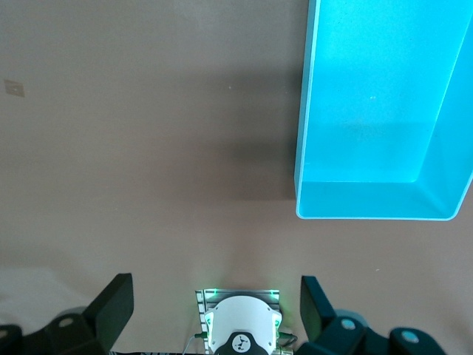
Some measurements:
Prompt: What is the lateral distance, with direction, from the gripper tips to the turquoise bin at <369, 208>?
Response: It comes to 21.9 centimetres to the right.

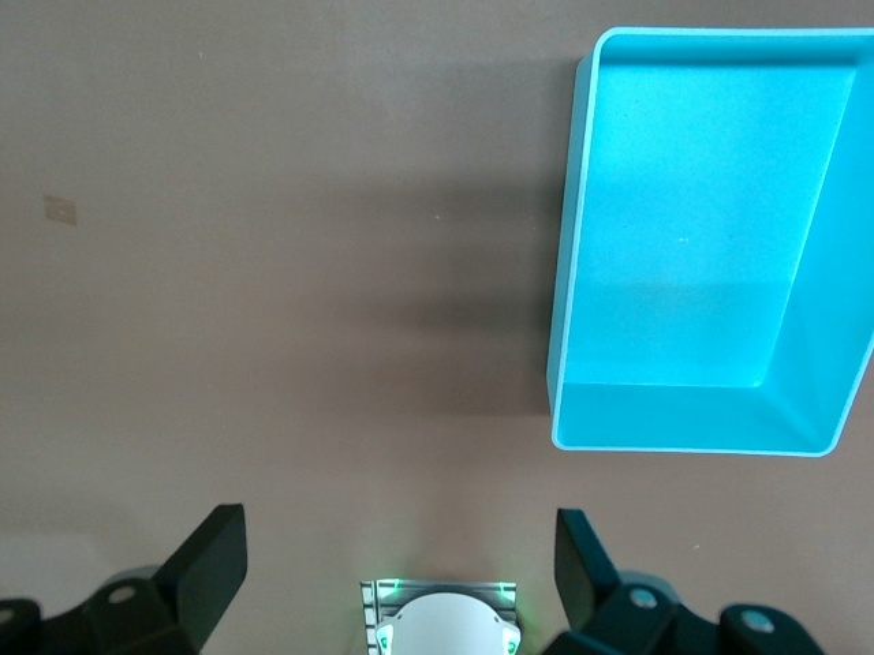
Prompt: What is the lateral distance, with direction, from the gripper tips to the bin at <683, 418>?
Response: It comes to 23.8 centimetres to the right.

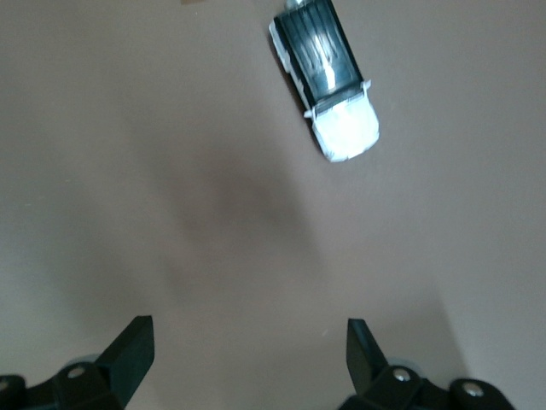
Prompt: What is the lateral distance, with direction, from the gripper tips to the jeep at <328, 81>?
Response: It comes to 5.4 centimetres to the right.

